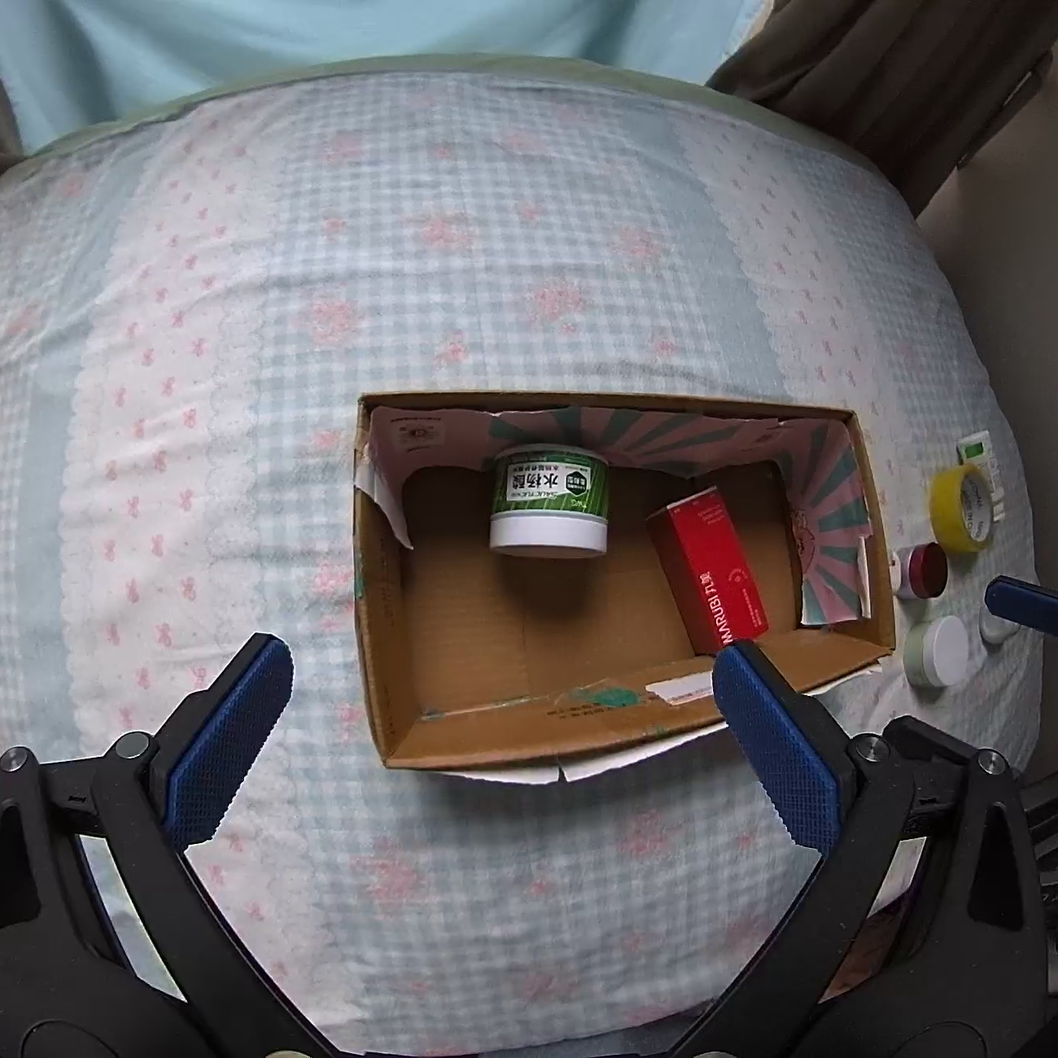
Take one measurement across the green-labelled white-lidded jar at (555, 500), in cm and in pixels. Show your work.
True span ≈ 6.4 cm
Opposite edges: (493, 499), (607, 502)
Span in pixels = sqrt((607 - 493)^2 + (502 - 499)^2) = 114 px
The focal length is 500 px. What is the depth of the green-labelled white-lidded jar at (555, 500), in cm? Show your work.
Distance from the camera = focal length * true span / span in pixels = 500 * 6.4 / 114 = 28.1 cm
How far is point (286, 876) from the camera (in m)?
0.244
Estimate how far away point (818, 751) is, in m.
0.067
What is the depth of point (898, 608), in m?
0.361
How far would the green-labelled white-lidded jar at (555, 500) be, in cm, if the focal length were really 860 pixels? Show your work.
Distance from the camera = focal length * true span / span in pixels = 860 * 6.4 / 114 = 48.3 cm
